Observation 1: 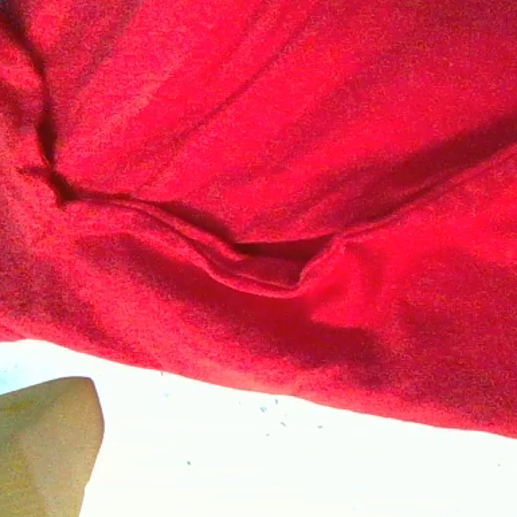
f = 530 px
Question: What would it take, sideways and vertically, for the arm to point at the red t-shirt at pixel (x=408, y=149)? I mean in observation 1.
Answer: 2.5 centimetres to the right, 1.2 centimetres up

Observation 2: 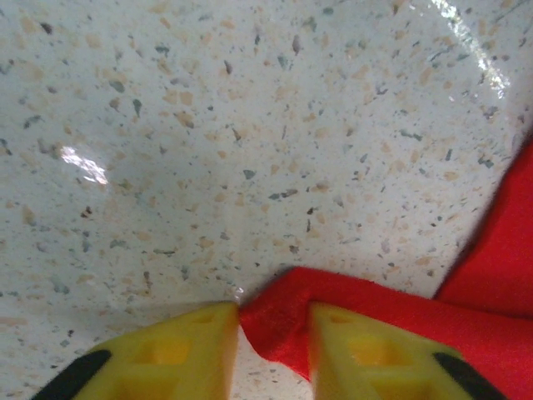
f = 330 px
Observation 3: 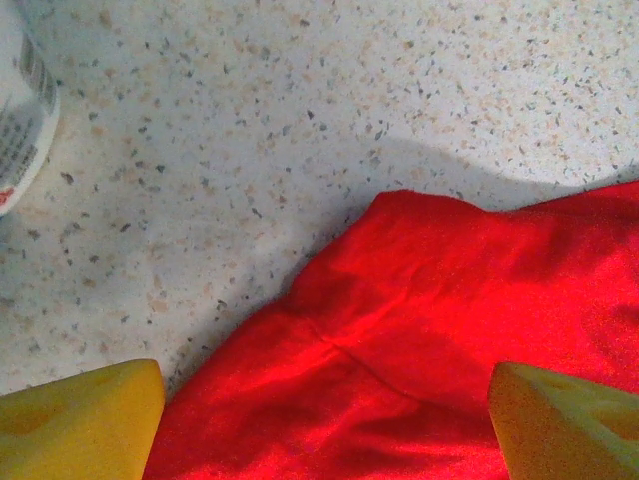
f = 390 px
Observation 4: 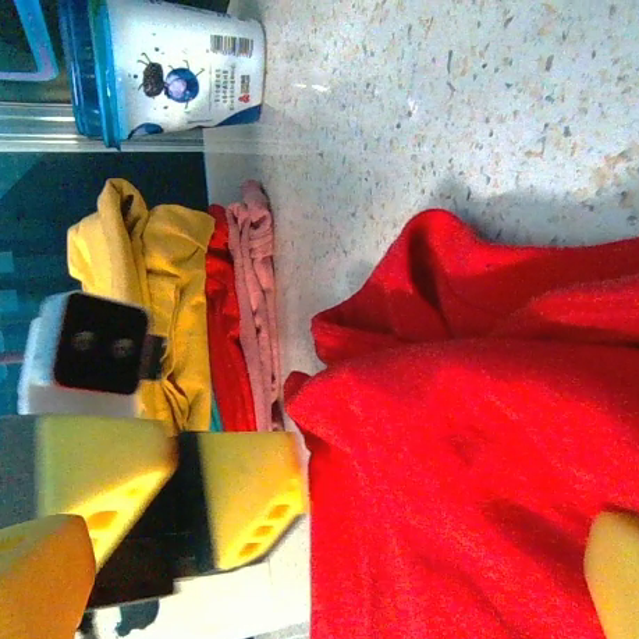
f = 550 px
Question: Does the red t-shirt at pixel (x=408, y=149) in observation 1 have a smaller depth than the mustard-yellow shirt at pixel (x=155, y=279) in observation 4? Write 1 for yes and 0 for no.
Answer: 1

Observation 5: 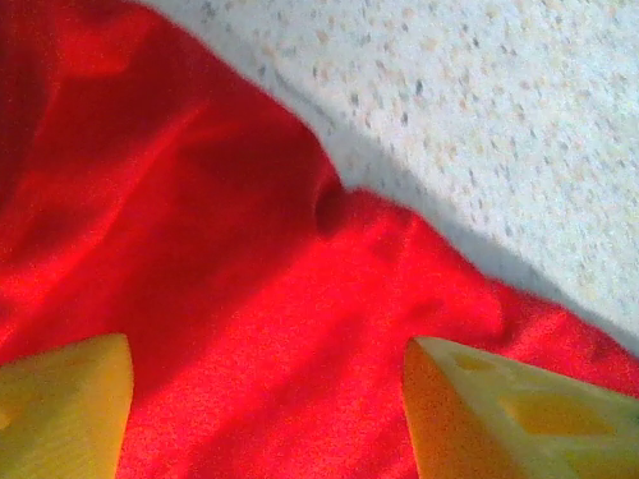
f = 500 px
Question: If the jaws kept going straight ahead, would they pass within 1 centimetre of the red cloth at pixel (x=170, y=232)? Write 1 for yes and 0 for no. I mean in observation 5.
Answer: 0

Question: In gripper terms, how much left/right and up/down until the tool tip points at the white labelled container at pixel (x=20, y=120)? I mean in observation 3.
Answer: 8.2 centimetres to the left, 5.4 centimetres up

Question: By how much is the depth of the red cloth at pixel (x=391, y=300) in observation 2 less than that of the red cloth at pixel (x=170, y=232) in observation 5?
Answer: 3.0 centimetres

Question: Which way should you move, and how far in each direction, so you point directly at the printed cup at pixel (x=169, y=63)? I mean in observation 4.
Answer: 9.6 centimetres to the left, 7.7 centimetres up

